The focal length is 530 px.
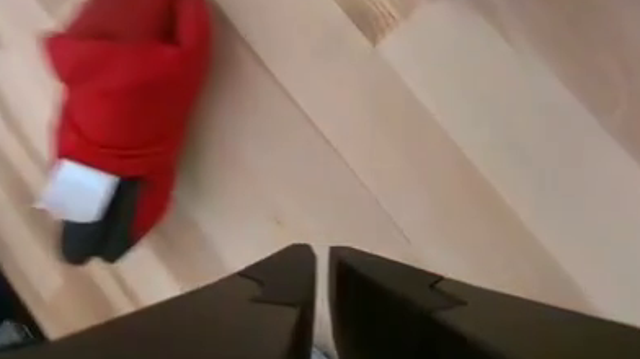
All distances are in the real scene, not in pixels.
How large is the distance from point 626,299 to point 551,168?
0.056 metres

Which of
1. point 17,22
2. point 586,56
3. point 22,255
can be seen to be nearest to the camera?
point 586,56

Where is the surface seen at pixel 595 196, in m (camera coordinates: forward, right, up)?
(0.205, 0.101, -0.006)

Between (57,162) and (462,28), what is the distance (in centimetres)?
18.7

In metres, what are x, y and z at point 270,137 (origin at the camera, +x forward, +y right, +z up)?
(0.255, -0.024, 0.020)

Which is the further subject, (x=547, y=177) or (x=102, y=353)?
(x=547, y=177)

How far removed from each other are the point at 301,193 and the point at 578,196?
116 millimetres

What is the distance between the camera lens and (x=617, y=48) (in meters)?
0.191

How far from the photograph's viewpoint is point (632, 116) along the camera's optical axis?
19.4cm

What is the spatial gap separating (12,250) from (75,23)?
21.7 centimetres

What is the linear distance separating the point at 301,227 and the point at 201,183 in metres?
0.060

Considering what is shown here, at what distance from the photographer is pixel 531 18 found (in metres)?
0.199

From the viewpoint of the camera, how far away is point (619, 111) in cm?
19.5

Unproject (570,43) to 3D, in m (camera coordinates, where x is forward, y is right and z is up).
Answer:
(0.196, 0.088, 0.048)

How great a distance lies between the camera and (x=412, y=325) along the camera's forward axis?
0.068 m

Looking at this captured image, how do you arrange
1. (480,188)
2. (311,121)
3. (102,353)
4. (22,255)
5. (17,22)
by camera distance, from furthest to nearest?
(22,255) → (17,22) → (311,121) → (480,188) → (102,353)

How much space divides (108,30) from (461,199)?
0.164 m

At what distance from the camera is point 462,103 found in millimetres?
216

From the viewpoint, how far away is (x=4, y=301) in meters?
0.383

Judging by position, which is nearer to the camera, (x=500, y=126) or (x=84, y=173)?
(x=500, y=126)

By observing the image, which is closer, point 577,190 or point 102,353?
point 102,353

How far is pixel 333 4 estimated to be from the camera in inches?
8.94

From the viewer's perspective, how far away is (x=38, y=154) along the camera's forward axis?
1.075 feet
